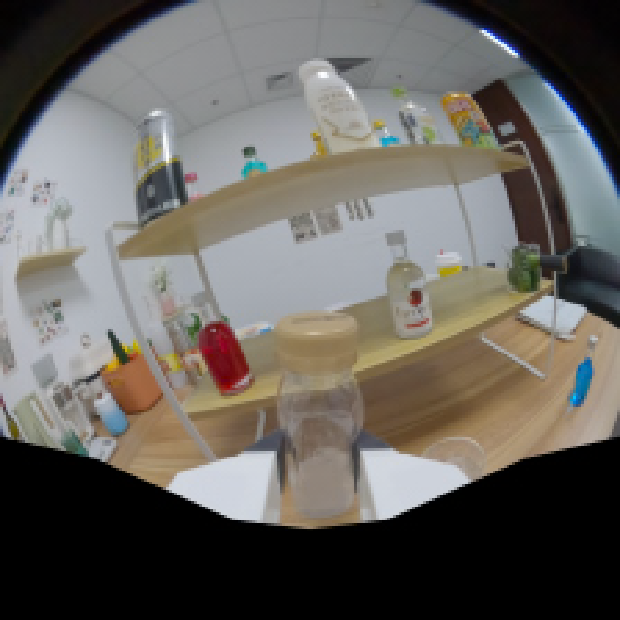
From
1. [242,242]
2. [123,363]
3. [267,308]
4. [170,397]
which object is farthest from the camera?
[267,308]

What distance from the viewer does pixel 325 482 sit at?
99 mm

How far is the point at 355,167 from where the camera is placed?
0.165 metres

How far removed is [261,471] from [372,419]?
30.3 centimetres

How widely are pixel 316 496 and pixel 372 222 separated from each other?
210.1 centimetres

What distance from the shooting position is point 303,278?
2031 millimetres

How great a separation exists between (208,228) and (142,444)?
506 mm

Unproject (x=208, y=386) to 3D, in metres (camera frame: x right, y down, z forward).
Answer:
(-0.114, 0.084, 0.247)

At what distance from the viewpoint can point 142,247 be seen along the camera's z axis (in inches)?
6.80

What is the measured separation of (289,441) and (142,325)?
1366 mm

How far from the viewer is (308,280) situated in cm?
203.7

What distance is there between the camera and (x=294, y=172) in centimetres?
15.4

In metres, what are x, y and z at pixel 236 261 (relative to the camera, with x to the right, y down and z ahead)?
(-0.625, -0.427, 1.964)

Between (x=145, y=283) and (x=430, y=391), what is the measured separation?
1499mm

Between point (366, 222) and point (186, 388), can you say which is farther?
point (366, 222)

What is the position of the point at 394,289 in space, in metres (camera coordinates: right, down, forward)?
(0.074, -0.020, 0.205)

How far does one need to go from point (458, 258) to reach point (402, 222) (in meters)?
1.528

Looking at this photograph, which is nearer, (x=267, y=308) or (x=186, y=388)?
(x=186, y=388)

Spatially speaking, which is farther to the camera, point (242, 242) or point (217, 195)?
point (242, 242)

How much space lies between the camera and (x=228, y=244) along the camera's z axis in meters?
1.928

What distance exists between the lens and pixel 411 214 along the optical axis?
1.932m

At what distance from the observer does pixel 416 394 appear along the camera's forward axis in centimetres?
35.5

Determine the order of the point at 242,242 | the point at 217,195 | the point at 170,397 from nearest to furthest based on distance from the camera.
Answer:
the point at 217,195, the point at 170,397, the point at 242,242
